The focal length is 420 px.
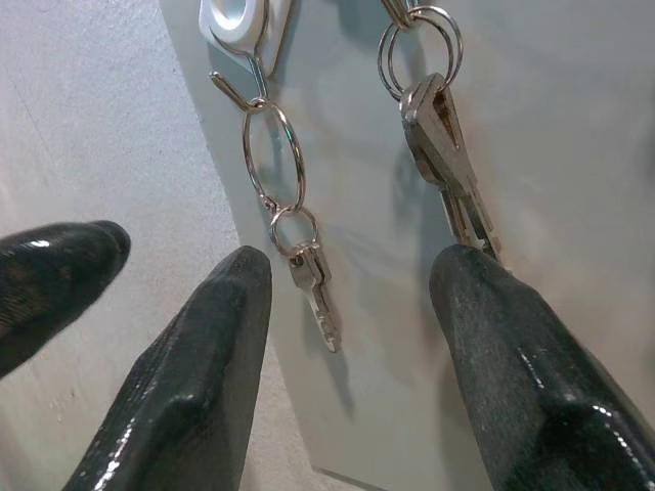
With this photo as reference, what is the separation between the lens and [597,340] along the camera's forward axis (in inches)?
3.55

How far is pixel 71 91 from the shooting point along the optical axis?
0.24m

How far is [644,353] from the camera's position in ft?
0.28

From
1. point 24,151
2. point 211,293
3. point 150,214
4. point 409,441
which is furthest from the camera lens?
point 24,151

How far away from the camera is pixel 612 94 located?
7.9cm

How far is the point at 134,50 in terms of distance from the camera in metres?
0.19

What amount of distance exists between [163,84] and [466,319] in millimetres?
160

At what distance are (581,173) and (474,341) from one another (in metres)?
0.04

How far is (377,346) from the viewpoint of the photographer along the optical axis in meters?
0.14

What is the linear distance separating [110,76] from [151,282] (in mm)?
115

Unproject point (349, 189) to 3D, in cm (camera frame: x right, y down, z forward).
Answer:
(0.7, -1.5, 12.6)

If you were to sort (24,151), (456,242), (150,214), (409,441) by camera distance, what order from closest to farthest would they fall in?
(456,242)
(409,441)
(150,214)
(24,151)

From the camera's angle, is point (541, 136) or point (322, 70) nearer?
point (541, 136)

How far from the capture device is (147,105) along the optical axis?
194mm

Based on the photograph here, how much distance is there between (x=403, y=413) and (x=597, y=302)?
7.3 centimetres

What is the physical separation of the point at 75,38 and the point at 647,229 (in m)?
0.26

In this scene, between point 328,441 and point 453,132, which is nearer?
point 453,132

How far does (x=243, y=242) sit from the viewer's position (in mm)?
174

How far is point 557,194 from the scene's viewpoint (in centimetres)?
8.9

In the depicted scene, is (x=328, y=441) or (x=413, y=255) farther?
(x=328, y=441)

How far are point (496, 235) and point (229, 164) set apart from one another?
105mm

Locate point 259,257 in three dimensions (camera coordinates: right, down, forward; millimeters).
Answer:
(-16, 5, 98)

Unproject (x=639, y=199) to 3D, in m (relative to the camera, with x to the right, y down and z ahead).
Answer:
(0.061, -0.007, 0.081)
